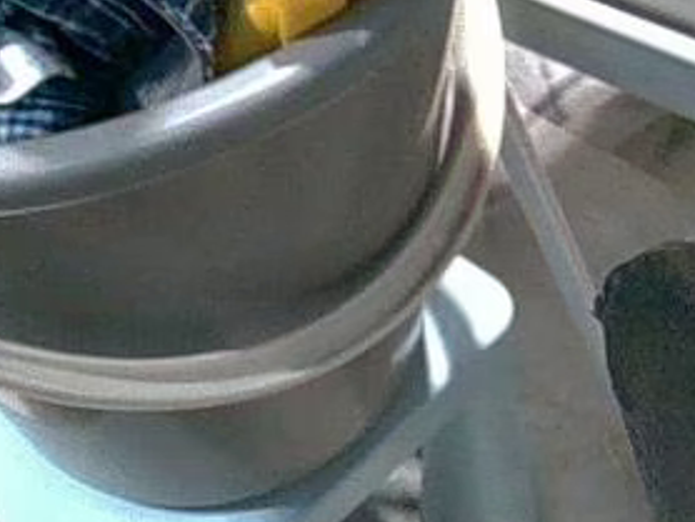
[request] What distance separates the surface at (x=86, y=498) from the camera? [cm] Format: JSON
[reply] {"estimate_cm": 55.4}
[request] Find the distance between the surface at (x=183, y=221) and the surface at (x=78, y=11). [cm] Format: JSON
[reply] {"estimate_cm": 6.5}
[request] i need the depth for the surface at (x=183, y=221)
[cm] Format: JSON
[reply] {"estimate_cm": 28.5}
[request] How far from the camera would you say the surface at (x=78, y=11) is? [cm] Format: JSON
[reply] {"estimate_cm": 26.5}
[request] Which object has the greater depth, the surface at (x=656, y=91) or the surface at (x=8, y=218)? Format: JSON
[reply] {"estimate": "surface at (x=656, y=91)"}
